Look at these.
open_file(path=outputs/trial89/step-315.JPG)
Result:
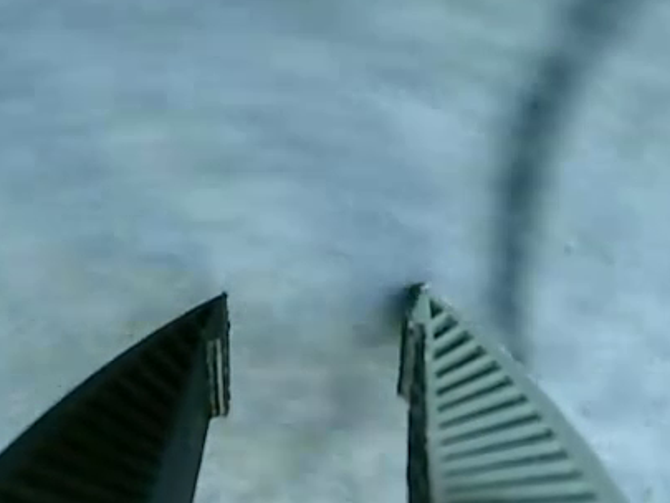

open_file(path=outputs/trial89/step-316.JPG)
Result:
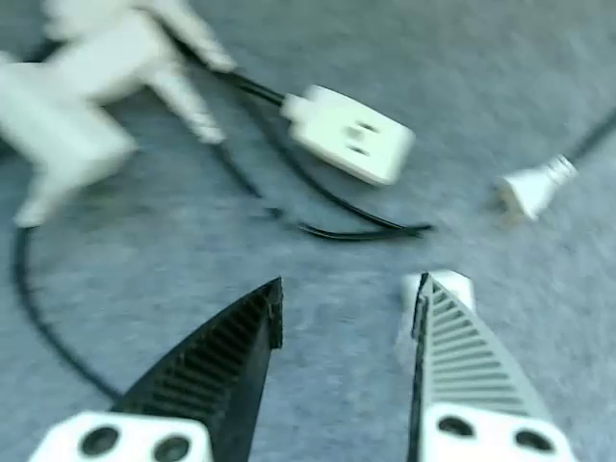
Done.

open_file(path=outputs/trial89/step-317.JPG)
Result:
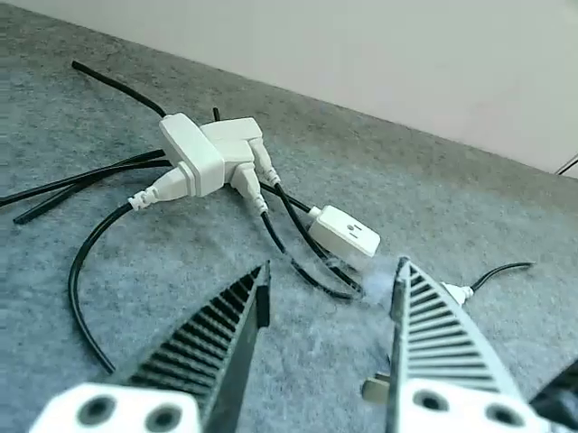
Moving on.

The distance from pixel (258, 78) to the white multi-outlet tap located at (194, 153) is 22.1 centimeters.
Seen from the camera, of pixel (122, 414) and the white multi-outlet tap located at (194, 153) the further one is the white multi-outlet tap located at (194, 153).
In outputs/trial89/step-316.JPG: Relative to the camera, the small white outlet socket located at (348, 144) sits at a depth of 19.5 centimeters.
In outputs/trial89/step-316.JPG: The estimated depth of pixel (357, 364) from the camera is 22.8 centimeters.
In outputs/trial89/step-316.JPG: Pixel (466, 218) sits 22.2 centimeters from the camera.
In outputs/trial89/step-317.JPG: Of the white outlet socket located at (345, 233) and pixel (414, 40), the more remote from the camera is pixel (414, 40).
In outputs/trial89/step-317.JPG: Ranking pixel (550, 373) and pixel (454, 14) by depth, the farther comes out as pixel (454, 14).
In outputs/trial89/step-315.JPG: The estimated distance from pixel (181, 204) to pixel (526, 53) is 5.3 centimeters.
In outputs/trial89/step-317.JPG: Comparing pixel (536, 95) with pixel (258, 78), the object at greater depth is pixel (536, 95).
